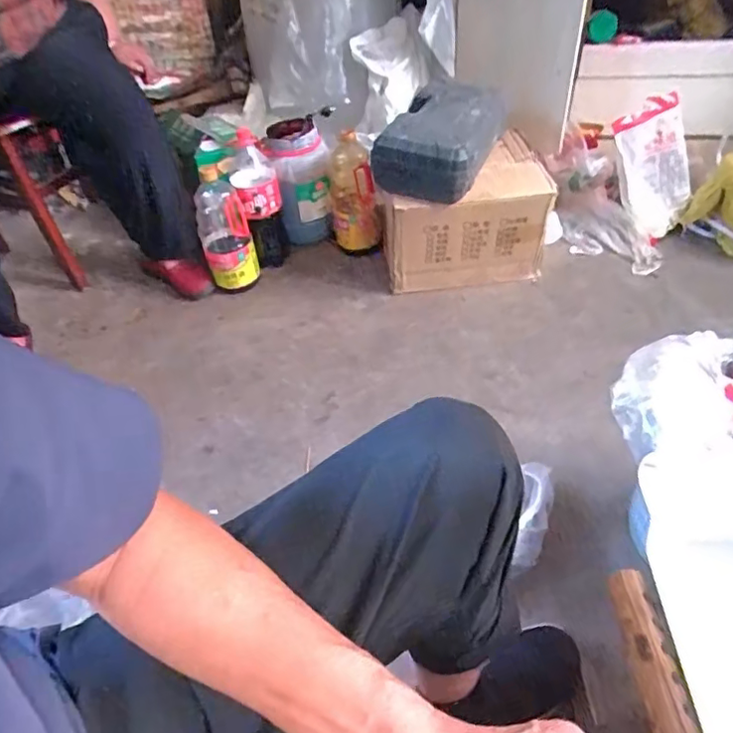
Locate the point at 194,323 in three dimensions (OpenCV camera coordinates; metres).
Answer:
(-0.397, -0.099, 1.274)

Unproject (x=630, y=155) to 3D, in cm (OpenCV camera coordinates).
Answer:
(56.7, -45.4, 119.0)

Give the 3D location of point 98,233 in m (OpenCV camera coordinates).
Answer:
(-0.705, -0.349, 1.458)

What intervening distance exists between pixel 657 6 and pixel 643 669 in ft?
4.502

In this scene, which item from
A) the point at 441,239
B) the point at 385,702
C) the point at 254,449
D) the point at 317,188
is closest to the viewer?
the point at 385,702

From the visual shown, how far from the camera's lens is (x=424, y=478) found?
37.7 centimetres

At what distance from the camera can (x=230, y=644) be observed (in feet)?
1.028

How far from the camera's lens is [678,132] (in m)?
1.174

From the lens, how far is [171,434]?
3.473 ft

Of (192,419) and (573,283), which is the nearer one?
(192,419)

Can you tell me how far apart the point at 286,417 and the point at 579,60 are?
3.383 feet

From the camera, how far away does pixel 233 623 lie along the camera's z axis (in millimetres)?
316

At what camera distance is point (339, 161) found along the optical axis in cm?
124.4

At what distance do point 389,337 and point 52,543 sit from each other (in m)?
0.918

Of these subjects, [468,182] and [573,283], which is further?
[573,283]

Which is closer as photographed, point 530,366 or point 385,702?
point 385,702

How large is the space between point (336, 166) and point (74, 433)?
3.661ft

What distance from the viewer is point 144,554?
0.325 metres

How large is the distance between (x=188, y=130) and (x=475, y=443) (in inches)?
47.21

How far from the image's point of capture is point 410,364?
1.112 m

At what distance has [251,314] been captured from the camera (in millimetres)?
1269

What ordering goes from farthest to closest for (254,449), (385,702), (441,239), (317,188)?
(317,188), (441,239), (254,449), (385,702)

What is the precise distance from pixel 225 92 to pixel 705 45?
1.164m
